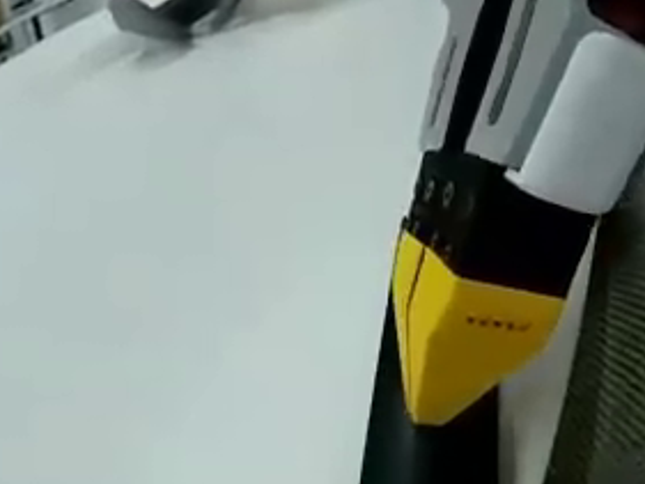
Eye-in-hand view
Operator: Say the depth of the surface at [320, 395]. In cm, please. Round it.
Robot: That's 16 cm.
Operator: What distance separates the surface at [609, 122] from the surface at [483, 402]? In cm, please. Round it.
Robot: Best guess: 9 cm.
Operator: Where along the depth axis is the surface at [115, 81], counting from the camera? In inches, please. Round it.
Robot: That's 19 in.
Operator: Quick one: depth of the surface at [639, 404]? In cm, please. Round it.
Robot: About 13 cm from the camera.
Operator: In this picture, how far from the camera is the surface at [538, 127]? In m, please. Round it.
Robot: I'd say 0.07 m.
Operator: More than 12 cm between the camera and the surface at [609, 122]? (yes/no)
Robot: no
